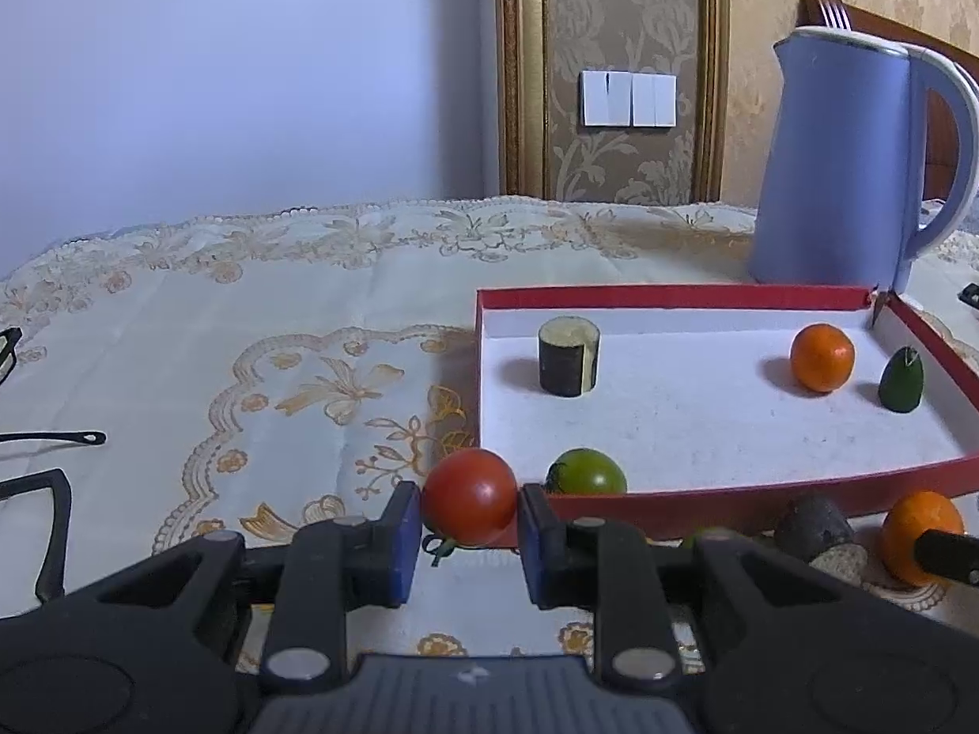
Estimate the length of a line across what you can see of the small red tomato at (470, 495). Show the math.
Actual size ≈ 2.4 cm
Opposite edges: (450, 539), (491, 452)
Apparent size = √((491 − 450)² + (539 − 452)²) = 96 px
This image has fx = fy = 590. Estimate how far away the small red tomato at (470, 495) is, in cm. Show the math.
Distance = focal length × actual size ÷ apparent size = 590 × 2.4 ÷ 96 = 14.8 cm
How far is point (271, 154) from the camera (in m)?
0.881
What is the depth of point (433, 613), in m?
0.214
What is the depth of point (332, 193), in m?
0.936
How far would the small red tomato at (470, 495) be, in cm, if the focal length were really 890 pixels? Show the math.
Distance = focal length × actual size ÷ apparent size = 890 × 2.4 ÷ 96 = 22.2 cm
